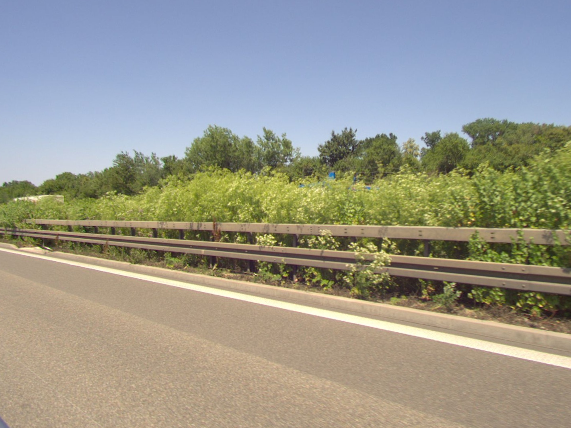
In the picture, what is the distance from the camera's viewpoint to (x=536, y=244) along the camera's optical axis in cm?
483

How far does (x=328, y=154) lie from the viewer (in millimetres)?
38460

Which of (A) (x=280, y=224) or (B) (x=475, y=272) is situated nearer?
(B) (x=475, y=272)

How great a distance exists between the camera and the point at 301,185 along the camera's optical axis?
876cm

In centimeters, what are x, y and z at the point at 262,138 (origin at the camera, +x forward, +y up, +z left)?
(4634, 851, 264)

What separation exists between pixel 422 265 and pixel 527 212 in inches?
58.9

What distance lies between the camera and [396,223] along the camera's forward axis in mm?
6524

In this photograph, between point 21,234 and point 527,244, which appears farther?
point 21,234

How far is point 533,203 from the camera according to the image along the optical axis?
507cm

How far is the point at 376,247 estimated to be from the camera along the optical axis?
21.8 feet

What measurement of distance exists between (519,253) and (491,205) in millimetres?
692

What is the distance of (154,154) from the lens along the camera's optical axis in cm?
6578

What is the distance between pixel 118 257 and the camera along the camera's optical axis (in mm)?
11599

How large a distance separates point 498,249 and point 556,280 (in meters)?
0.75

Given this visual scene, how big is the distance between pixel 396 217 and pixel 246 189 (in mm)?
3614

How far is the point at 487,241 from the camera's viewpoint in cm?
574

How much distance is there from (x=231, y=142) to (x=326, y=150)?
15.2m

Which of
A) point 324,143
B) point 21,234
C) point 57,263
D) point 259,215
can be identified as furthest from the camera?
point 324,143

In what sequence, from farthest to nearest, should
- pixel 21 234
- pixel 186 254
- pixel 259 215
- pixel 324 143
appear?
pixel 324 143 → pixel 21 234 → pixel 186 254 → pixel 259 215

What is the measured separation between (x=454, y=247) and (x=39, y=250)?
57.3ft

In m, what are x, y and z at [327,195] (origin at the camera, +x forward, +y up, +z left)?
(7.26, 0.32, -0.77)

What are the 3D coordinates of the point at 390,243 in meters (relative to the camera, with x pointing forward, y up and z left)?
(6.41, -0.46, -1.69)
